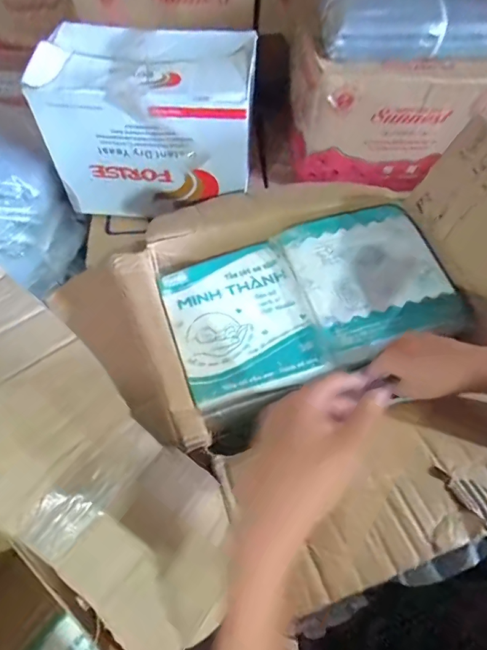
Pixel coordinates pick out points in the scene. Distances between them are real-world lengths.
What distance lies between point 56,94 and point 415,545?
2.324 feet

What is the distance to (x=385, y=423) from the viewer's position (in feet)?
1.454

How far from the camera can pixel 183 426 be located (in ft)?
1.453

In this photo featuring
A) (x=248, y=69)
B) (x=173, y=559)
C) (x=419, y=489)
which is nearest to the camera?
(x=173, y=559)

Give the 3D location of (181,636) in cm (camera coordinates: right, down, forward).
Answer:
(-4.6, 23.1, 31.1)

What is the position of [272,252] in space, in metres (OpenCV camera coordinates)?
(0.044, -0.109, 0.629)

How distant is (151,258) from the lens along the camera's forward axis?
0.586m

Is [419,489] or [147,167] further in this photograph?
[147,167]

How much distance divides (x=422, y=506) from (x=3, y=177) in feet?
2.400

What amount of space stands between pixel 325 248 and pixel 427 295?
15.3cm

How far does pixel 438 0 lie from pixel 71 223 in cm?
71.0

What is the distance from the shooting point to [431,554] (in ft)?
1.183

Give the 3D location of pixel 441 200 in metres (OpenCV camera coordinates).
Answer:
(0.278, -0.175, 0.588)

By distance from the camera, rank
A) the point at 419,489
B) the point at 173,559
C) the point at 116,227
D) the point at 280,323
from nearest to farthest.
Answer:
the point at 173,559, the point at 419,489, the point at 280,323, the point at 116,227

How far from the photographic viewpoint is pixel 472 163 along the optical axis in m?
0.532

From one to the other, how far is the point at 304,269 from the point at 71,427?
375mm

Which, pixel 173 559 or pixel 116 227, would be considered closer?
pixel 173 559

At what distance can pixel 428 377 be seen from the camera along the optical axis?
1.458 ft

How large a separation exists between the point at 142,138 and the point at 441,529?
0.649 metres

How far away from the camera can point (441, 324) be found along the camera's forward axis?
54.0 centimetres

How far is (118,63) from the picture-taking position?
2.047 feet

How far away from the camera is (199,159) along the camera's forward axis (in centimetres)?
68.4

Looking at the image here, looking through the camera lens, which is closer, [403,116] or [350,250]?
[350,250]
